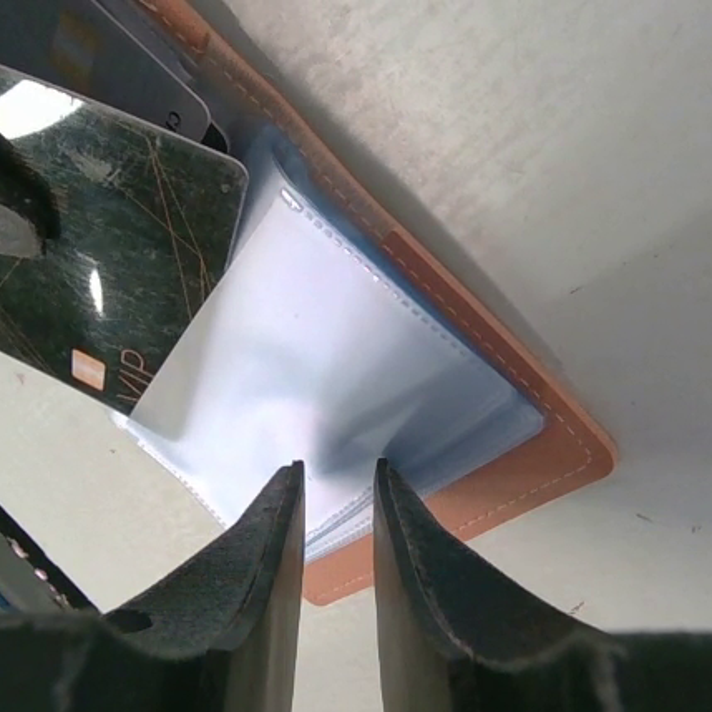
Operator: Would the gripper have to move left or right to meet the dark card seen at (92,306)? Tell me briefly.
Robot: Left, as far as I can tell.
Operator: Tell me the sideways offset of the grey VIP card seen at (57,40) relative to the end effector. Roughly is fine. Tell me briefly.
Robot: Should be 5 cm left.
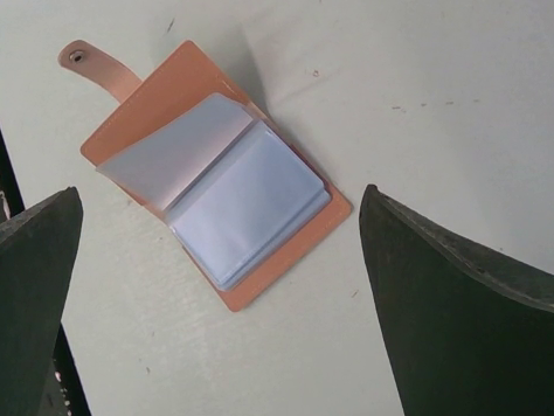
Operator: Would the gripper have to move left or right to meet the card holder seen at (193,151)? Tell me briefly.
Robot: Left, as far as I can tell.
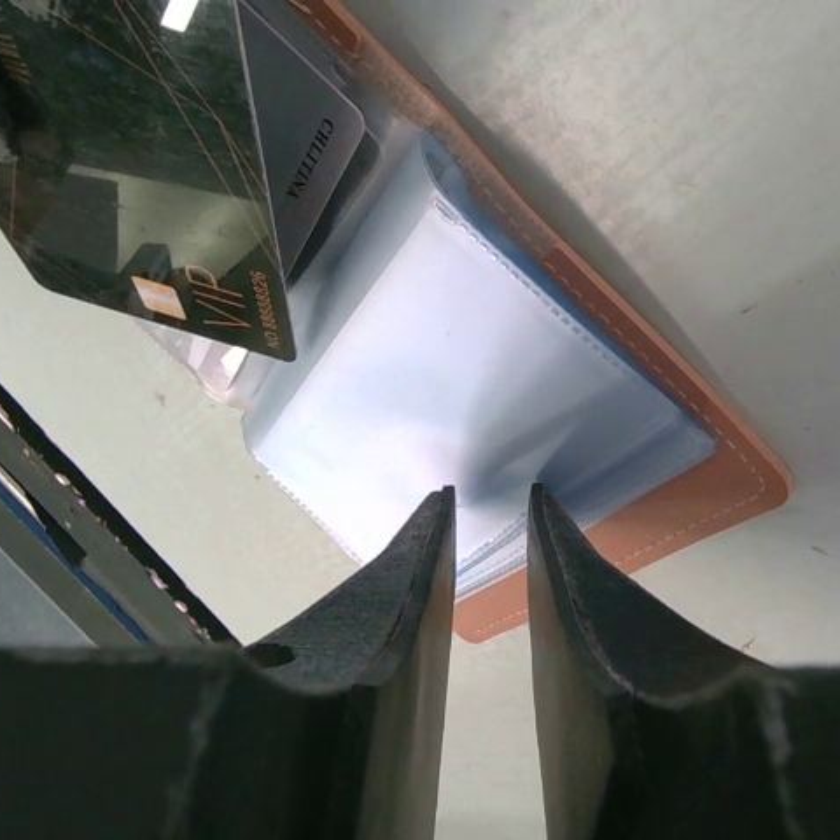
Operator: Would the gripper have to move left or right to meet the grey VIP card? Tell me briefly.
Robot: Left, as far as I can tell.
